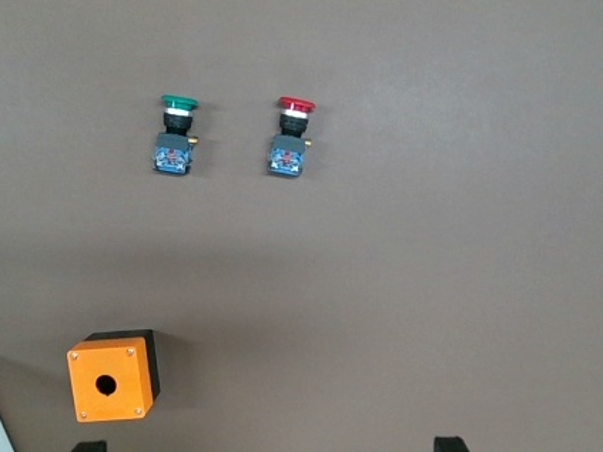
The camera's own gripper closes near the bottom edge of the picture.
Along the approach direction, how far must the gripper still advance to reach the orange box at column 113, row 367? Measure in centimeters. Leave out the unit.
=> 39.3
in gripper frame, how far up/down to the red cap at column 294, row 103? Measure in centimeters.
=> 15.9 up
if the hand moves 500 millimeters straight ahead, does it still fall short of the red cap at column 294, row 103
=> No.
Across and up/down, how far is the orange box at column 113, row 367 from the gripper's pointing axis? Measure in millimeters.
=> 186 left / 109 down
